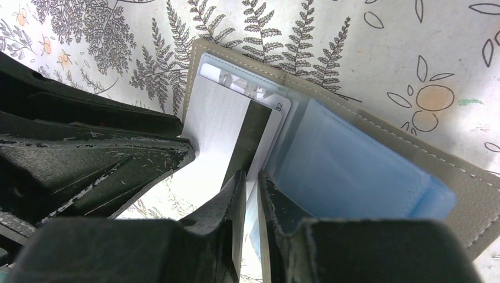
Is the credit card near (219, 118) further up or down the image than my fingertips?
Up
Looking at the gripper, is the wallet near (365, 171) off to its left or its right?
Right
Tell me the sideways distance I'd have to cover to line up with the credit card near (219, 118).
2 centimeters left
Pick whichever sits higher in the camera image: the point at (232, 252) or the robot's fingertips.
The robot's fingertips
